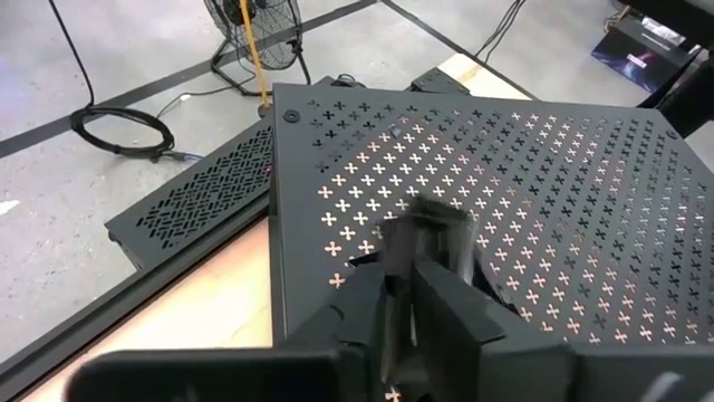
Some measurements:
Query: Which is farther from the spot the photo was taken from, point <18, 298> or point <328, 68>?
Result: point <328, 68>
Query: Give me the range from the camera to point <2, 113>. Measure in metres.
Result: 1.31 m
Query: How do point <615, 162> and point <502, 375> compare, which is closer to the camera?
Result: point <502, 375>
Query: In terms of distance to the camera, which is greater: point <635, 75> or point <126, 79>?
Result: point <635, 75>
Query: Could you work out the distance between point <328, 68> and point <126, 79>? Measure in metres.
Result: 0.88 m
